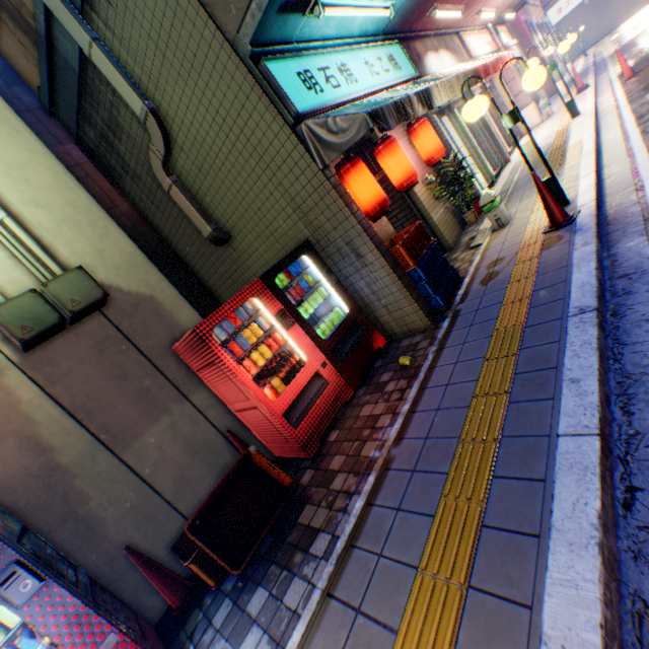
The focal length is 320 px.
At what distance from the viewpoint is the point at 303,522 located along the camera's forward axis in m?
3.15

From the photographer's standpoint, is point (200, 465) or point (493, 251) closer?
point (200, 465)

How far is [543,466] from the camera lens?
2.06 meters

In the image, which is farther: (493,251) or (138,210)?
(138,210)

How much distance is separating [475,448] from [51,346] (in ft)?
13.9

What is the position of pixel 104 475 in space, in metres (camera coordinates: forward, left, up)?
(3.43, 2.32, -1.59)

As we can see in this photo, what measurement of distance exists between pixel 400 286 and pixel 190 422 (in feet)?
10.9

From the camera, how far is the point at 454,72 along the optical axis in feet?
22.7

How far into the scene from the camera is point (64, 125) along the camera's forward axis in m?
6.49

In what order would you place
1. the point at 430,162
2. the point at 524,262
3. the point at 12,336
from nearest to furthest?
1. the point at 12,336
2. the point at 524,262
3. the point at 430,162

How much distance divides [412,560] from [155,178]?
22.6 ft

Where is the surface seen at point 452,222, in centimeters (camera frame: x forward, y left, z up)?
(759, -300, 238)

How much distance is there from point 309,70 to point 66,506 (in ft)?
19.3

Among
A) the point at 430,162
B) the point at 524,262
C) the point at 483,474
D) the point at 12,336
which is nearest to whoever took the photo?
the point at 483,474

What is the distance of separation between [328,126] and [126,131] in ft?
13.4

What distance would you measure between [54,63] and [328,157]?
17.8ft

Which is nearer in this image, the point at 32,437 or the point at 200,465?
the point at 32,437

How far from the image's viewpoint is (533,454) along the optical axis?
7.09ft

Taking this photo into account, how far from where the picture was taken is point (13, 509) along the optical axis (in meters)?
2.97

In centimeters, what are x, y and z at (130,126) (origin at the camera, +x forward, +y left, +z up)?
(557, 333, 340)

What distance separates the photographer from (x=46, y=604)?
2.30 metres

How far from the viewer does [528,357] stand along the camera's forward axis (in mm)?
2924

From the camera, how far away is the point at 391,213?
31.1ft
